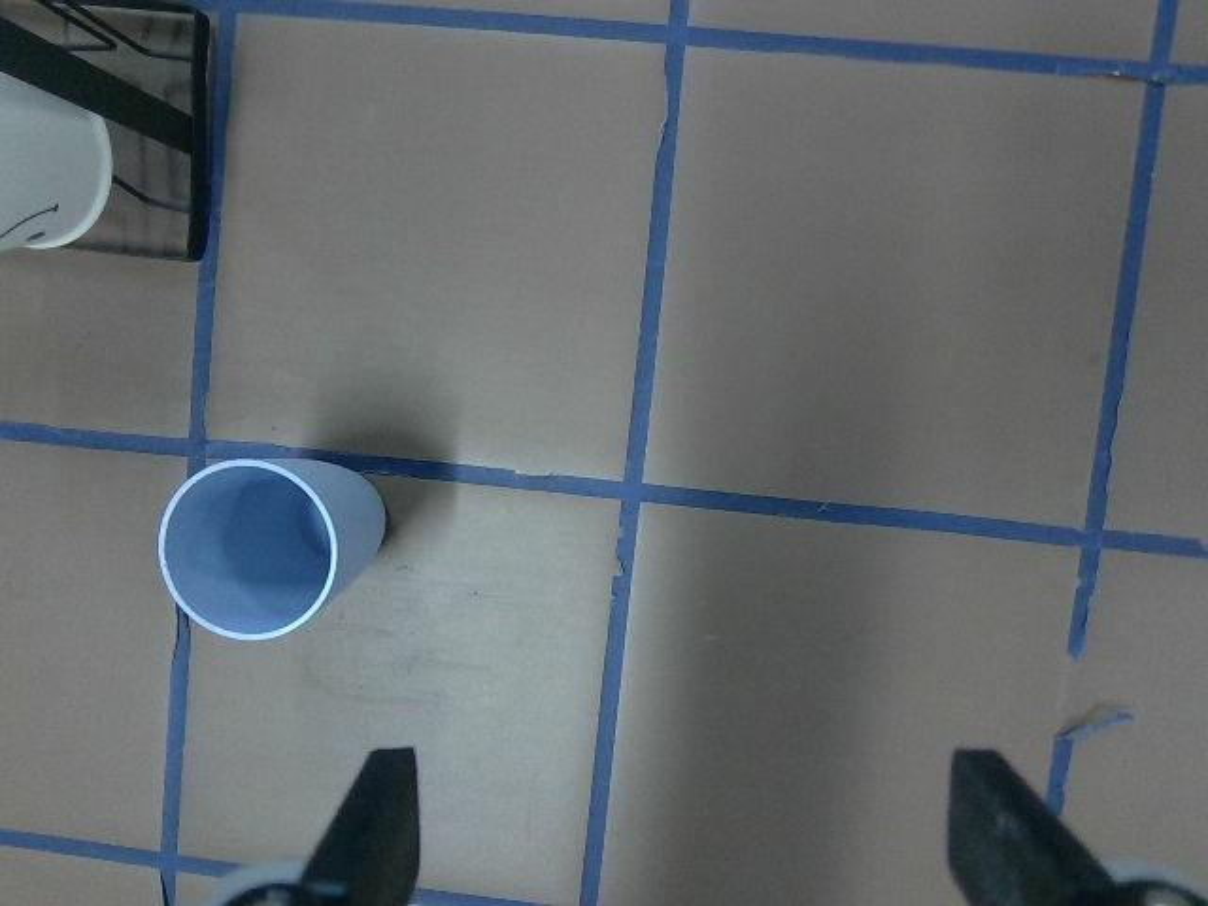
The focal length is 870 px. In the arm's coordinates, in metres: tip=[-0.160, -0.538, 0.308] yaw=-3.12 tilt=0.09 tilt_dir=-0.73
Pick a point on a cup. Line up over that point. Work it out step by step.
Cup: at (57, 151)
Where the gripper would land: (670, 537)
Error right in the picture ≈ -0.255 m
Error up in the picture ≈ 0.179 m
Picture right, in the arm's axes = (cos(yaw), sin(yaw)) = (cos(-3.12), sin(-3.12)) = (-1.000, -0.022)
Picture up, in the arm's axes = (-sin(yaw), cos(yaw)) = (0.022, -1.000)
Move = error right * picture right + error up * picture up = -0.255 * (-1.000, -0.022) + 0.179 * (0.022, -1.000) = (0.259, -0.173) m
New position = tip + move = (-0.160, -0.538) + (0.259, -0.173) = (0.099, -0.711) m
Length of the move = sqrt(0.259^2 + (-0.173)^2) = 0.311 m
Already lined up (within 0.02 m)? 0.311 >= 0.02, so no
